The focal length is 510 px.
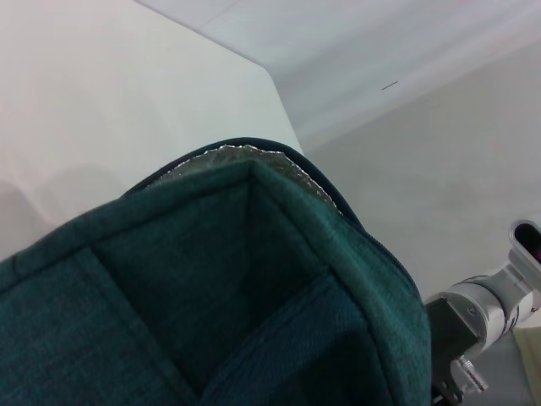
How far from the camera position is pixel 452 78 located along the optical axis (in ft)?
4.614

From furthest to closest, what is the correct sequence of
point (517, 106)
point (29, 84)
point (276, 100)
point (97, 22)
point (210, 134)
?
point (517, 106)
point (276, 100)
point (210, 134)
point (97, 22)
point (29, 84)

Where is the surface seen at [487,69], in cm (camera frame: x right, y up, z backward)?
(60.3, 36.9, -141.1)

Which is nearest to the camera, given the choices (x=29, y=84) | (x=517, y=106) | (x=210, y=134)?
(x=29, y=84)

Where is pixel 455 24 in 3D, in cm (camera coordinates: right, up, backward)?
(36.4, 34.6, -99.5)

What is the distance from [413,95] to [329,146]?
0.917ft

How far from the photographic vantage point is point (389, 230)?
5.146 ft

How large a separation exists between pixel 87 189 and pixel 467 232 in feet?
4.567

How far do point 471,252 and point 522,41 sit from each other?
0.606m

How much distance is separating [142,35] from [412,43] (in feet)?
2.112

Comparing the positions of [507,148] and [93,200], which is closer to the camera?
[93,200]

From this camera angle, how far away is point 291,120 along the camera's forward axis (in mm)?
1191

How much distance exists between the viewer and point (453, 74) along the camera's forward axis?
1365 millimetres

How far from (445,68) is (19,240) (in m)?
1.199

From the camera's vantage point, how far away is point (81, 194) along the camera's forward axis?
1.137 ft

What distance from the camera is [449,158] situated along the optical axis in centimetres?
149.1

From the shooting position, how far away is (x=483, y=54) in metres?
1.294

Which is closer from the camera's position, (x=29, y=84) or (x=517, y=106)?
(x=29, y=84)

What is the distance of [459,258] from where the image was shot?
1566 millimetres

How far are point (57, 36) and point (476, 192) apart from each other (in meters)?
1.352

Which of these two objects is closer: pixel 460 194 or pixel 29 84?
pixel 29 84

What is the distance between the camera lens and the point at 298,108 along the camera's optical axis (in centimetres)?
112.7

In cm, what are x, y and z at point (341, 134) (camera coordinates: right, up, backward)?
(22.5, 21.2, -152.6)
